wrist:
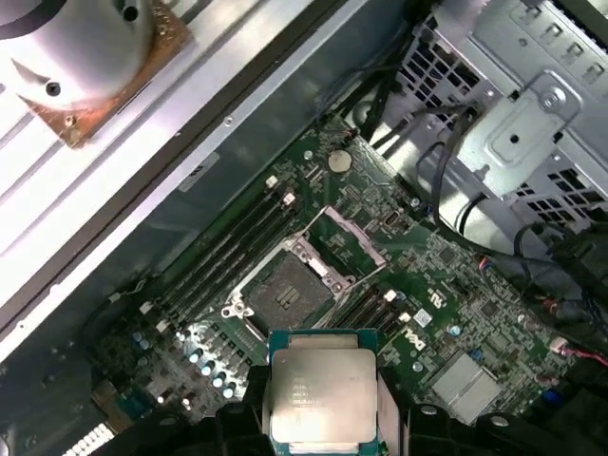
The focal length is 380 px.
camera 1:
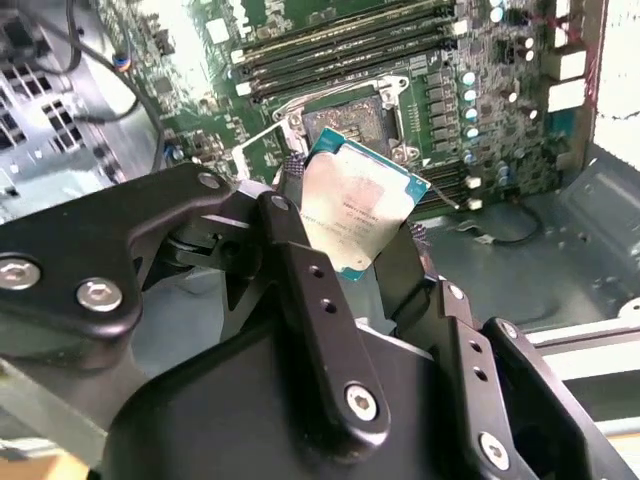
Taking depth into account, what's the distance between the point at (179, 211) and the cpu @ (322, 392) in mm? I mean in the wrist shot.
148
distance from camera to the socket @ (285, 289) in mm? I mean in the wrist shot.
322
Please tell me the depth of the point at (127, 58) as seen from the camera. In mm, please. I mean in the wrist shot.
327
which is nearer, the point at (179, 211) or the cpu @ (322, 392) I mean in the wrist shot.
cpu @ (322, 392)
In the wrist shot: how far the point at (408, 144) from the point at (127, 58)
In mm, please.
261
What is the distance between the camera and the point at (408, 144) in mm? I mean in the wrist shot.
342
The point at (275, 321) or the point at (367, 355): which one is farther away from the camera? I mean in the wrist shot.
point at (275, 321)
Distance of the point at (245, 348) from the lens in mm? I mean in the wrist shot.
322
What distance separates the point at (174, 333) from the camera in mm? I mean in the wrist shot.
317
